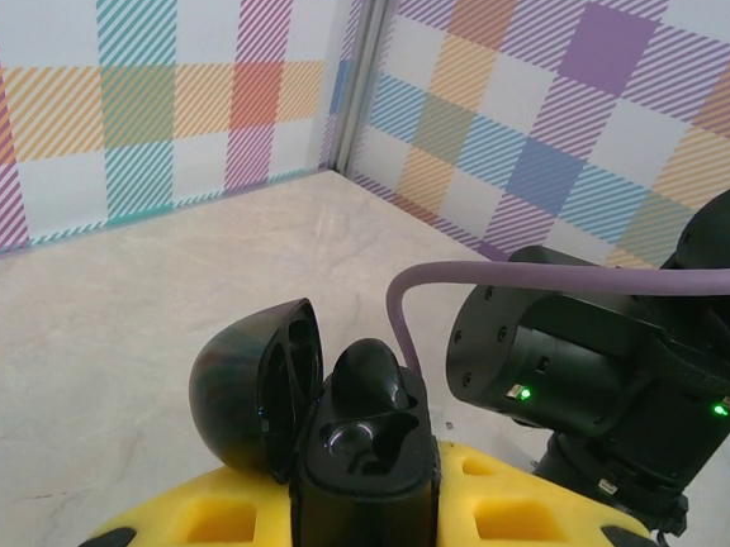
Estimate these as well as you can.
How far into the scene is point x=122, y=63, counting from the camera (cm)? 51.4 centimeters
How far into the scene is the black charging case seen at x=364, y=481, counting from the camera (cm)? 6.5 centimeters
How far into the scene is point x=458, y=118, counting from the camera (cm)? 77.1 centimeters
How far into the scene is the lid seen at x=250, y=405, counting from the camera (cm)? 6.4 centimeters
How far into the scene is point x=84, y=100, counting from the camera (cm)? 50.2 centimeters
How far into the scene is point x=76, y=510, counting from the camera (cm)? 30.7 centimeters
